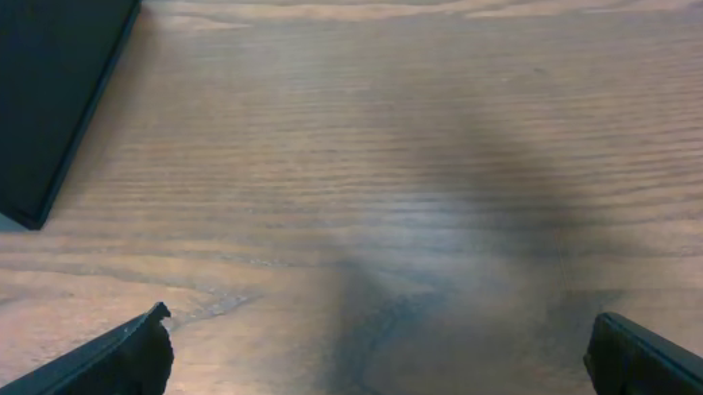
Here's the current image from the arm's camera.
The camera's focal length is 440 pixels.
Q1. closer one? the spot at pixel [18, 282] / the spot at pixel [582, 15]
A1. spot at pixel [18, 282]

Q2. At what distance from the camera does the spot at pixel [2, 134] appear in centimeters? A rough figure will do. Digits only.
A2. 21

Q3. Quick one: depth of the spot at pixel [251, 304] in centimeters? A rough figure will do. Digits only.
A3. 20

